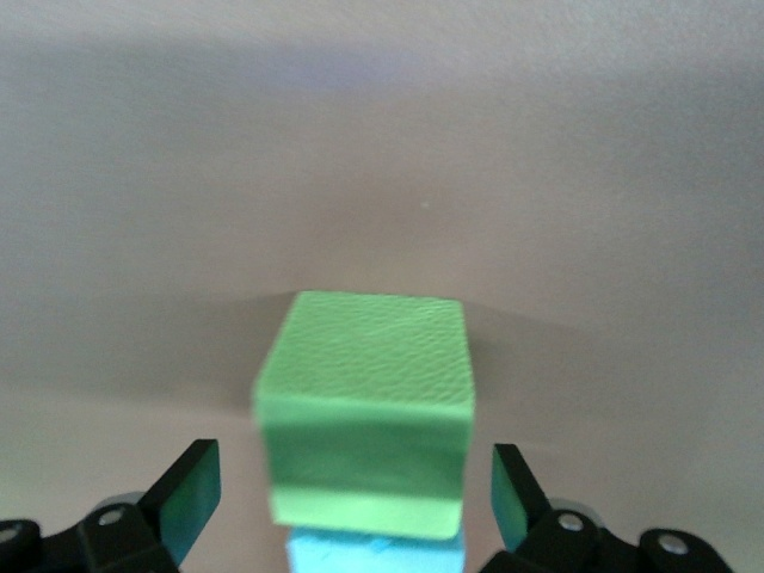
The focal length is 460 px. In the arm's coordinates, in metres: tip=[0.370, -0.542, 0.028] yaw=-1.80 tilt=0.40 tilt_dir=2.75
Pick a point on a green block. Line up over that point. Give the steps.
Green block: pixel (364, 388)
Spot straight below the gripper: (356, 466)
Gap right in the picture ~ 0.007 m
Gap up in the picture ~ 0.051 m
Picture right, in the arm's axes = (cos(yaw), sin(yaw)) = (cos(-1.80), sin(-1.80)) = (-0.227, -0.974)
Picture up, in the arm's axes = (-sin(yaw), cos(yaw)) = (0.974, -0.227)
Move = gap right * picture right + gap up * picture up = 0.007 * (-0.227, -0.974) + 0.051 * (0.974, -0.227) = (0.048, -0.018) m
Target = tip + move = (0.370, -0.542) + (0.048, -0.018) = (0.418, -0.560) m
Length of the move = sqrt(0.048**2 + (-0.018)**2) = 0.051 m
Lined up to begin with (within 0.02 m)? 0.051 >= 0.02, so no
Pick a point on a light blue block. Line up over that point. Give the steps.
Light blue block: pixel (373, 555)
Spot straight below the gripper: (356, 466)
Gap right in the picture ~ 0.007 m
Gap up in the picture ~ -0.018 m
Picture right, in the arm's axes = (cos(yaw), sin(yaw)) = (cos(-1.80), sin(-1.80)) = (-0.227, -0.974)
Picture up, in the arm's axes = (-sin(yaw), cos(yaw)) = (0.974, -0.227)
Move = gap right * picture right + gap up * picture up = 0.007 * (-0.227, -0.974) + (-0.018) * (0.974, -0.227) = (-0.019, -0.003) m
Target = tip + move = (0.370, -0.542) + (-0.019, -0.003) = (0.351, -0.545) m
Length of the move = sqrt((-0.019)**2 + (-0.003)**2) = 0.019 m
Lined up to begin with (within 0.02 m)? 0.019 < 0.02, so yes
